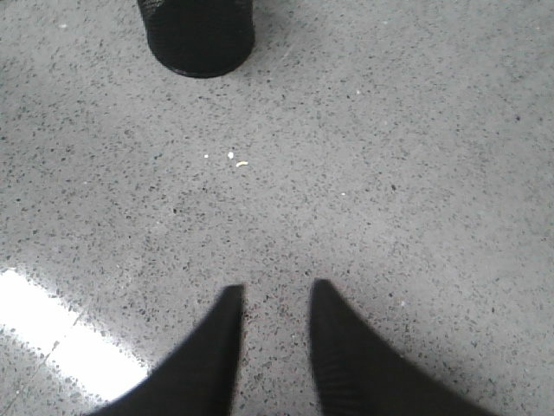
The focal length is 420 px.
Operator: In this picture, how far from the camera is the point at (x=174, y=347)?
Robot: 9.0 centimetres
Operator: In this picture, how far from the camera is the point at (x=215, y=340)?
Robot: 8.9 centimetres
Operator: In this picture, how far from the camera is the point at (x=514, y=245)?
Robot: 29.6 centimetres
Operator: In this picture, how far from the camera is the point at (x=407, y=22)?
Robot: 35.8 centimetres
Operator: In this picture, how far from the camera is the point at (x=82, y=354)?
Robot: 24.9 centimetres
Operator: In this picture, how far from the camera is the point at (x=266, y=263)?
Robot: 27.7 centimetres
